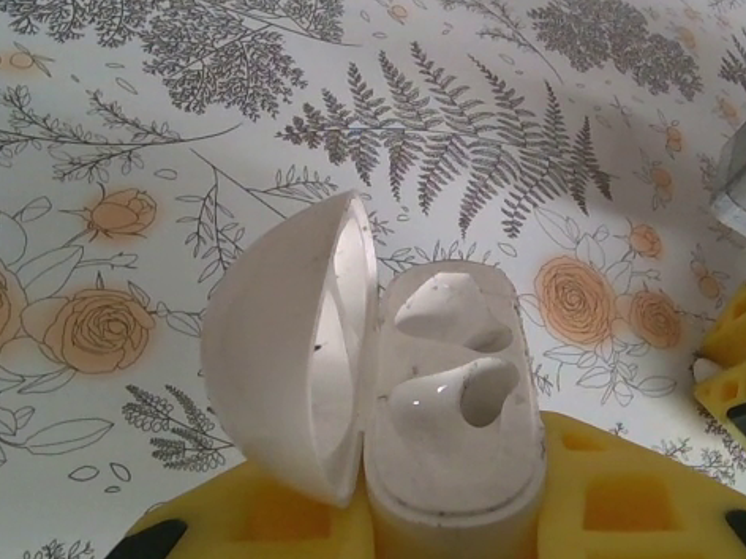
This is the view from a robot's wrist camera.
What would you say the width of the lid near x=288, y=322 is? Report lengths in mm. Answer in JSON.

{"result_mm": 19}

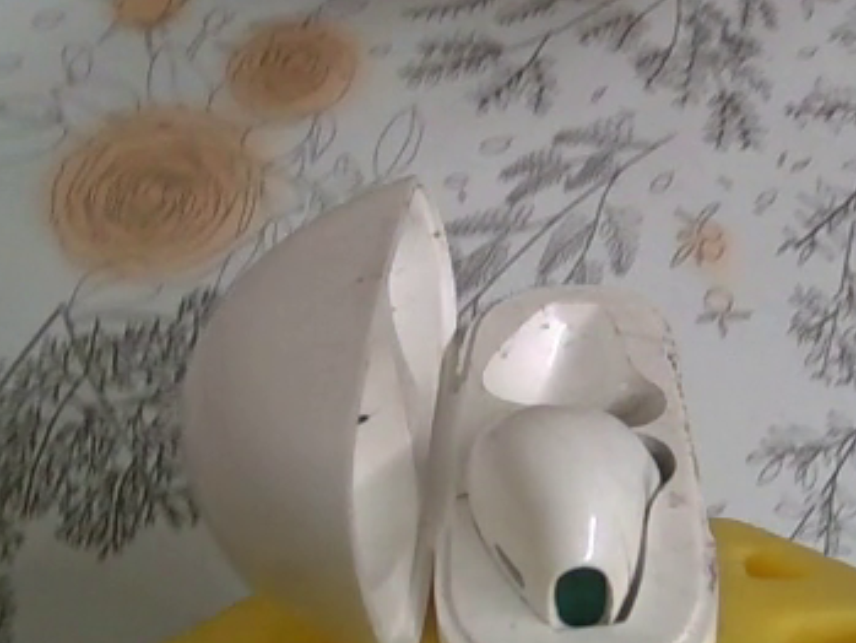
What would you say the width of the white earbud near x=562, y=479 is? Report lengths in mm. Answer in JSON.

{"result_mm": 12}

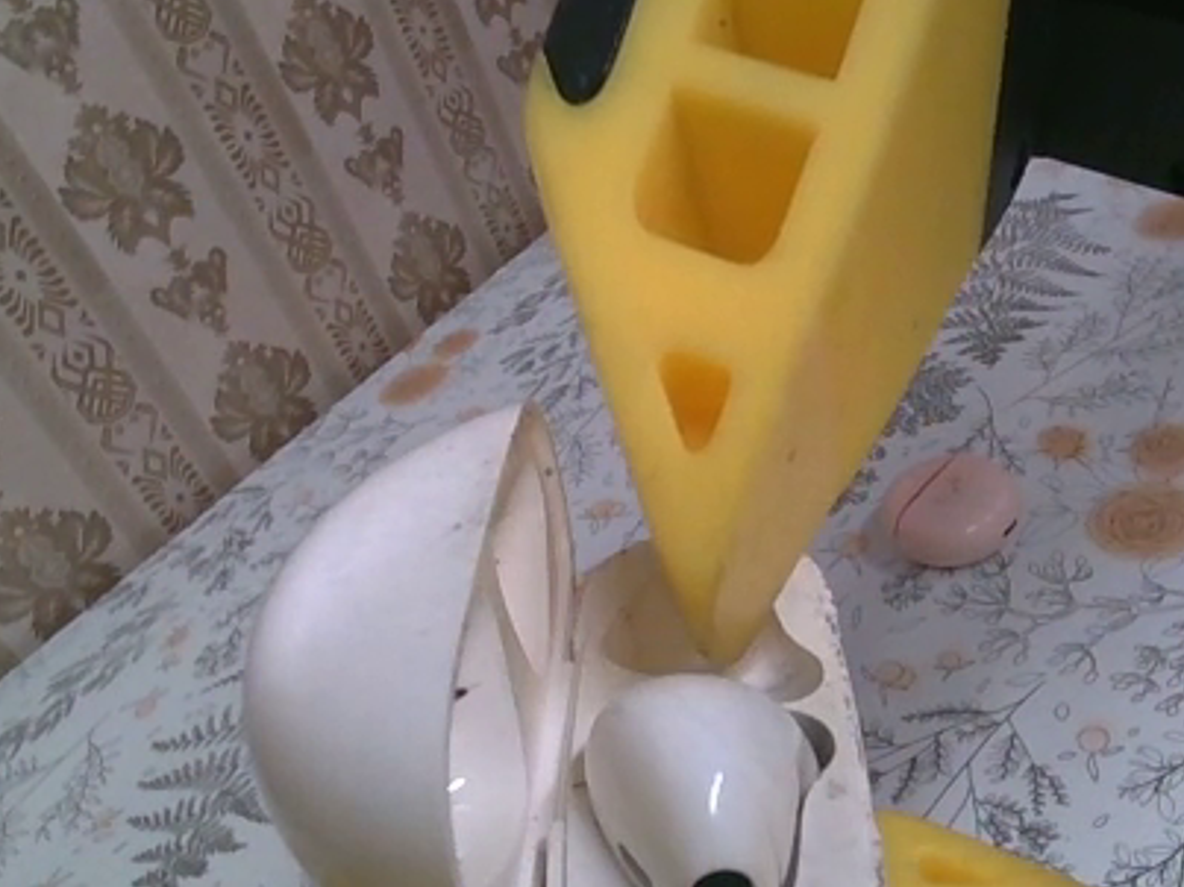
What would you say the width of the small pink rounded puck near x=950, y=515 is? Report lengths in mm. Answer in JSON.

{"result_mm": 49}

